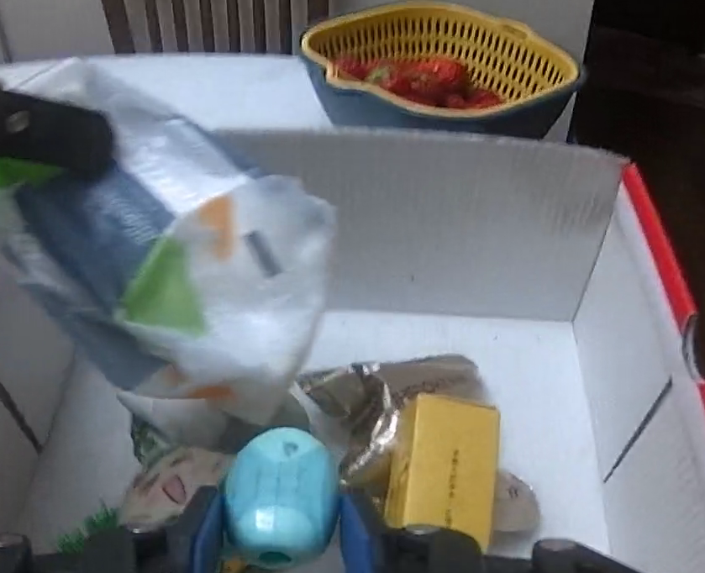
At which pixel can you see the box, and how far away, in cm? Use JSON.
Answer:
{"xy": [661, 253], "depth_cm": 22.7}

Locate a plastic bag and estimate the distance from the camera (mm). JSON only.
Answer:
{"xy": [174, 278], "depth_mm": 158}

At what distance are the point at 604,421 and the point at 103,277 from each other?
0.233 metres

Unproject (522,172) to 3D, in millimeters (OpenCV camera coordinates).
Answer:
(78, -53, 278)

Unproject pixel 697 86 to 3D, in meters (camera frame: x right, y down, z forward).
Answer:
(1.518, -0.900, 2.343)

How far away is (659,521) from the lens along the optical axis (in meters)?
0.208

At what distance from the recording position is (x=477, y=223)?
0.298 m

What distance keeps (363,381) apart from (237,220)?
4.55 inches

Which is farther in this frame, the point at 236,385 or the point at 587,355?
the point at 587,355

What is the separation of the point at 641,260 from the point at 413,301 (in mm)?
130

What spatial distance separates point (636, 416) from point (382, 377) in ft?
0.361

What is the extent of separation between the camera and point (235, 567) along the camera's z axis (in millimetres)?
216

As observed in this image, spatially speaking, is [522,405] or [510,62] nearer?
[522,405]

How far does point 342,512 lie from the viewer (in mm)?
129

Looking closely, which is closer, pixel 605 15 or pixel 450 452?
pixel 450 452

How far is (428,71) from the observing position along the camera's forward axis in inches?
17.34

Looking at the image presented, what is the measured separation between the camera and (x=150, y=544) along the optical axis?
0.308 ft

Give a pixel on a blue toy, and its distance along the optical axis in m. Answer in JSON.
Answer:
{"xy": [279, 496], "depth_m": 0.125}

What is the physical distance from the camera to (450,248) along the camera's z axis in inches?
12.23

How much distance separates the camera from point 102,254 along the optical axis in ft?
0.512
